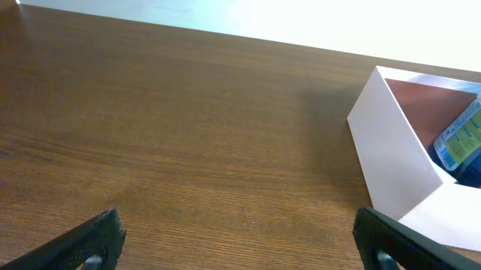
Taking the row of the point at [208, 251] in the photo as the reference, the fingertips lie above it.
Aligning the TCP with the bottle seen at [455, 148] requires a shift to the right.
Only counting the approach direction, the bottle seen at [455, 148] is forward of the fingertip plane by 19.4 cm.
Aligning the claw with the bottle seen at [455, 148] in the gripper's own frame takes 26.8 cm right and 7.6 cm down.
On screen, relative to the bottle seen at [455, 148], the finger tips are lower.
